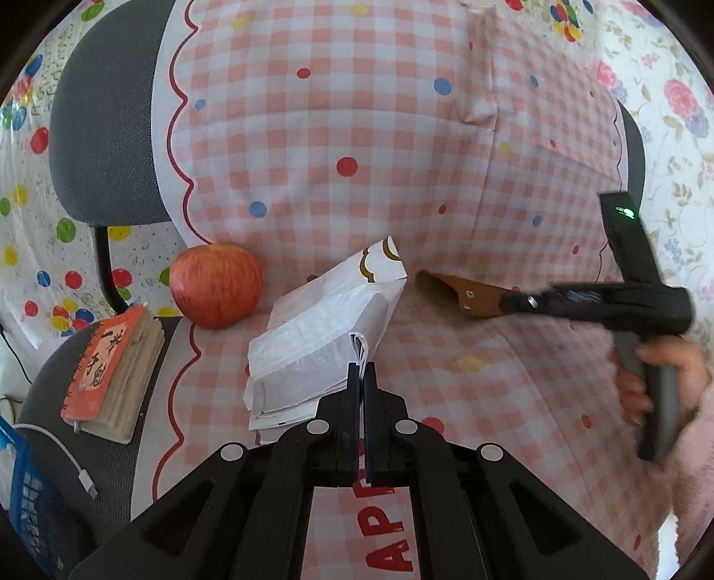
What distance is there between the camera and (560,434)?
0.15m

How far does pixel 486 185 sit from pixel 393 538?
0.906 ft

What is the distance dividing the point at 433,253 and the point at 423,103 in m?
0.14

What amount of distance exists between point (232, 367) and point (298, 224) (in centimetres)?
12.3

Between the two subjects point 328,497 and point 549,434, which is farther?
point 549,434

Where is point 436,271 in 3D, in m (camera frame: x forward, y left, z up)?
(0.273, -0.079, 0.033)

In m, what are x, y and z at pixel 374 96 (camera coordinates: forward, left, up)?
(0.154, -0.011, 0.146)

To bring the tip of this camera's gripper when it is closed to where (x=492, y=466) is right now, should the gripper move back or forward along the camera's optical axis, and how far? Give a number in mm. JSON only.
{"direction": "back", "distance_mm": 74}

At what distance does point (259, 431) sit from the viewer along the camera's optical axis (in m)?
0.14

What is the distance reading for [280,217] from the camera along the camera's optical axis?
0.21 m

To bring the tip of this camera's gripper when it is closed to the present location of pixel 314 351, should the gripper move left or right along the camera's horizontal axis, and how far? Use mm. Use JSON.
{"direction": "left", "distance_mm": 22}

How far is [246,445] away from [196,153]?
0.674ft

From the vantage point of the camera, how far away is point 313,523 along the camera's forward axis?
0.11 m

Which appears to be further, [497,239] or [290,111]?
[497,239]

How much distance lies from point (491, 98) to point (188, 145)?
0.819ft

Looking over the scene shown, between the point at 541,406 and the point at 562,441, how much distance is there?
0.116ft

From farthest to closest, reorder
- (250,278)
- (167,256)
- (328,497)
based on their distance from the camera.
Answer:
(167,256)
(250,278)
(328,497)

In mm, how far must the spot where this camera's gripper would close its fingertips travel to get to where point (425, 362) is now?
82

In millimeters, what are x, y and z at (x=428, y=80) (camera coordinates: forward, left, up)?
(148, -51, 165)

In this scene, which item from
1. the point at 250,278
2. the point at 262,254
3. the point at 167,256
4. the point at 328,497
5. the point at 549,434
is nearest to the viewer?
the point at 328,497

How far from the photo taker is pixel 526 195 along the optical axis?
230 millimetres

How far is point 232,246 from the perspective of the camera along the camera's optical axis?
21.3 centimetres

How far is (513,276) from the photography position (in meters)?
0.30

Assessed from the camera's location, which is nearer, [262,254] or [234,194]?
[234,194]

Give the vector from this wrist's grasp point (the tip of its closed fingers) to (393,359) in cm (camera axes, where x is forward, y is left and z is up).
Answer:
(6.4, -2.5, -0.5)

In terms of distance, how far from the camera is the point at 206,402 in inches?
6.12

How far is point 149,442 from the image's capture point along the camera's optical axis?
122mm
